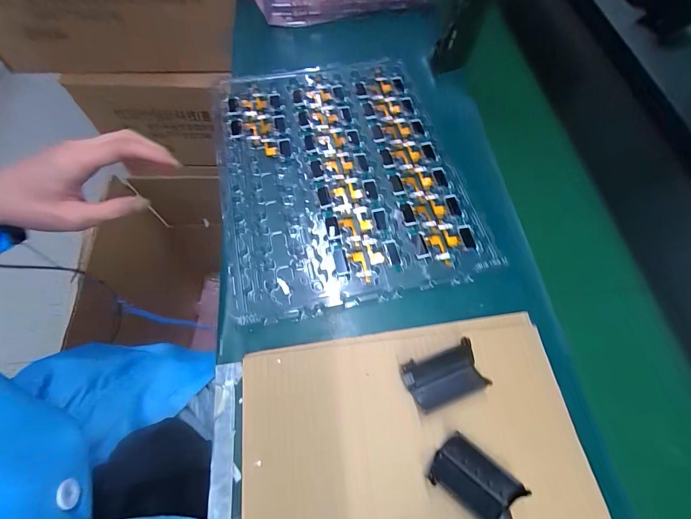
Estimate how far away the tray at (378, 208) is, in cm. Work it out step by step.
Endpoints: (227, 298), (505, 261)
True span: about 36.2 cm
Span in the image = sqrt((505 - 227)^2 + (298 - 261)^2) = 280 px
Focal length: about 320 px
Depth = focal length * true span / span in the image = 320 * 36.2 / 280 = 41.4 cm
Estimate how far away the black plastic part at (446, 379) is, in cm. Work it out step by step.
Endpoints: (406, 388), (474, 358)
True span: about 7.0 cm
Span in the image = sqrt((474 - 406)^2 + (388 - 358)^2) = 74 px
Depth = focal length * true span / span in the image = 320 * 7.0 / 74 = 30.3 cm
